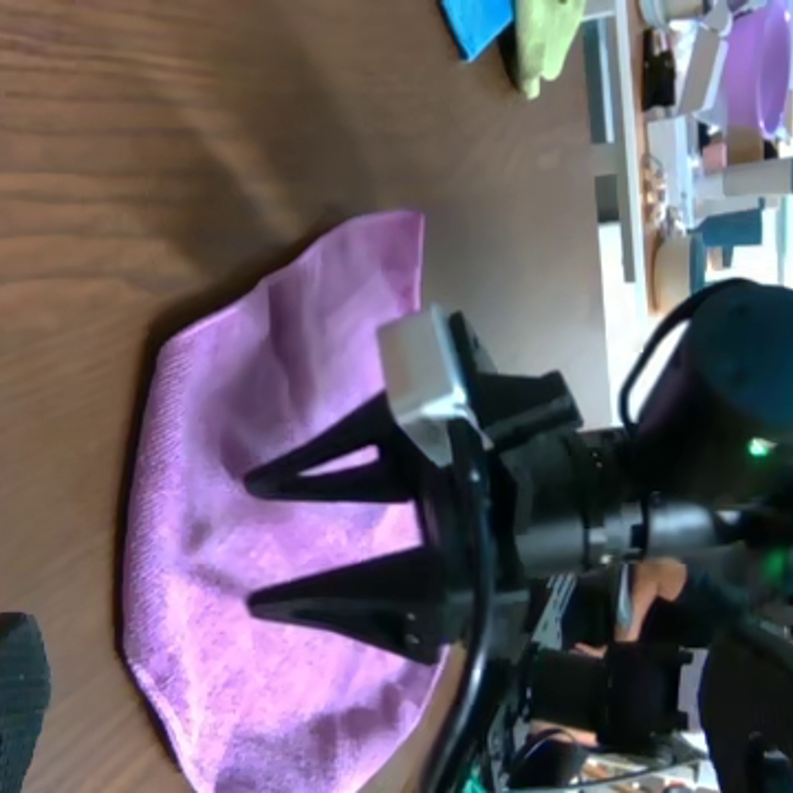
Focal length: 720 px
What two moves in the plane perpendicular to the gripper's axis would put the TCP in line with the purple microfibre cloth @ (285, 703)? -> Left: 4.2 centimeters and down: 23.1 centimeters.
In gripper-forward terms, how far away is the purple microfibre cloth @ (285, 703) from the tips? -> 18.9 centimeters.
